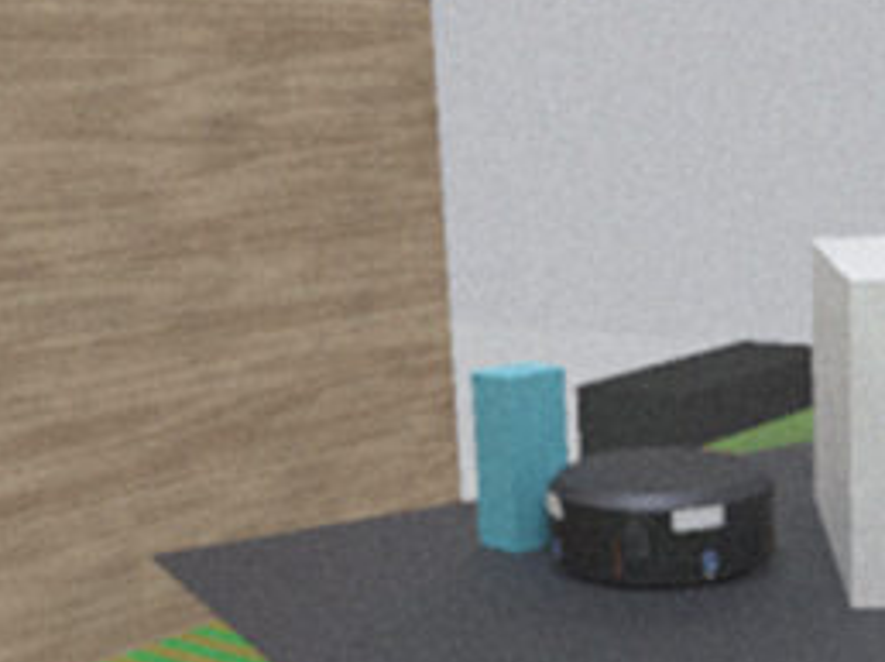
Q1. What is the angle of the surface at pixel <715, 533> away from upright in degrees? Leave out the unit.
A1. 0

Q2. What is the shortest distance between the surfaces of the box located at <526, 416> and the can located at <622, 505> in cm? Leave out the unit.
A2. 0.5

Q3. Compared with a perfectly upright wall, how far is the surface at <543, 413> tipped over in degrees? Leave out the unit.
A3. 0

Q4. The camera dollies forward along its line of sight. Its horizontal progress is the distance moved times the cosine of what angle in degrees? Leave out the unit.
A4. 8

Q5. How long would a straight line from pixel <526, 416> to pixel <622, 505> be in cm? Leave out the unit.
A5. 7.1

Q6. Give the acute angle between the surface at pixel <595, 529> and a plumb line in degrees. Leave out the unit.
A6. 0

